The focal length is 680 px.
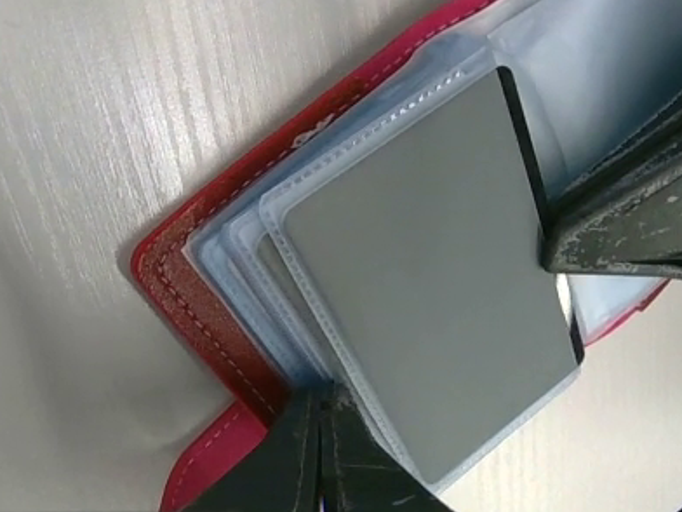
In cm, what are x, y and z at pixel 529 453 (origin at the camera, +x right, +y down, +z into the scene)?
(5.8, 6.1, 20.8)

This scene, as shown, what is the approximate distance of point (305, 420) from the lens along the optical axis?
0.117 metres

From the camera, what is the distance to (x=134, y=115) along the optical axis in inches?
4.71

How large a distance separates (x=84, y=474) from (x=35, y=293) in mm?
38

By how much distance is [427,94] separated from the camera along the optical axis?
135 mm

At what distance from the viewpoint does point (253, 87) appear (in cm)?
13.1

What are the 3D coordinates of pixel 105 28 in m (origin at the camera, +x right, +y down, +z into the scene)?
(-0.039, -0.037, 0.114)

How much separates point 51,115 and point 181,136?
0.023m

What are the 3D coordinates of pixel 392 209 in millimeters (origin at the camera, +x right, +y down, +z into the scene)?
(10, -9, 137)

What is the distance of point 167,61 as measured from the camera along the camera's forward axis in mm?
121

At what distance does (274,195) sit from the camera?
0.125 metres

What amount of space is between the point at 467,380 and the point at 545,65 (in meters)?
0.072

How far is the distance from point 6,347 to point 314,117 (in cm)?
7.1

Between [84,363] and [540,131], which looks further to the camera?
[540,131]

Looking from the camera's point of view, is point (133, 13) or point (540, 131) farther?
point (540, 131)

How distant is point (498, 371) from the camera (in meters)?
0.164

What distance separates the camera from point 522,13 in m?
0.144

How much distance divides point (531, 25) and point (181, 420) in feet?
0.356

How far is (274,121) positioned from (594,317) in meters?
0.102

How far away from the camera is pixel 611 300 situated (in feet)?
0.602

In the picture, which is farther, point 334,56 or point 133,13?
point 334,56
